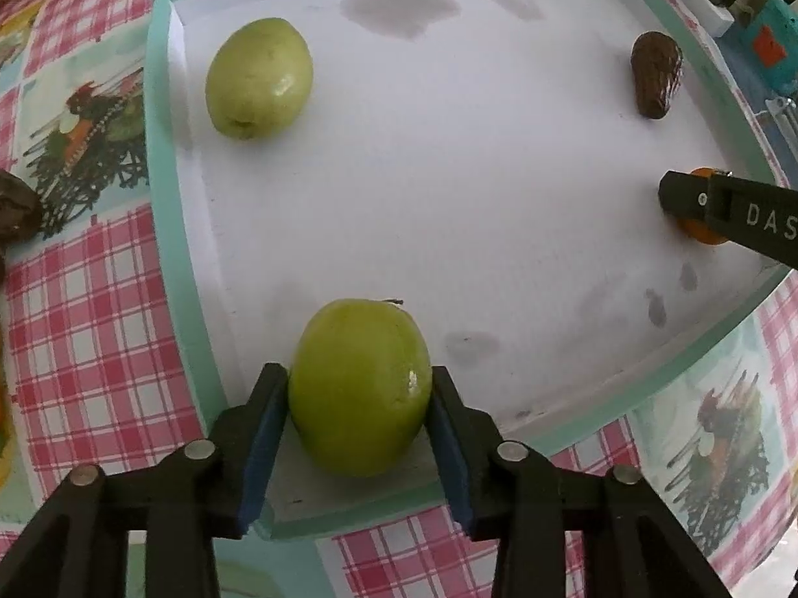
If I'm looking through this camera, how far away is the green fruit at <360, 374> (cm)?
Roughly 9.1 cm.
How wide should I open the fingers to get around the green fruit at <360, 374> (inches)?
1.4 in wide.
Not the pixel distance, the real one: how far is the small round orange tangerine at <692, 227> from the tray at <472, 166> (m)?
Somewhere around 0.113 m.
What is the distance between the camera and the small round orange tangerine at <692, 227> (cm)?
The depth is 13.3 cm.
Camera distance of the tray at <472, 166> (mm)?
146 mm or so.
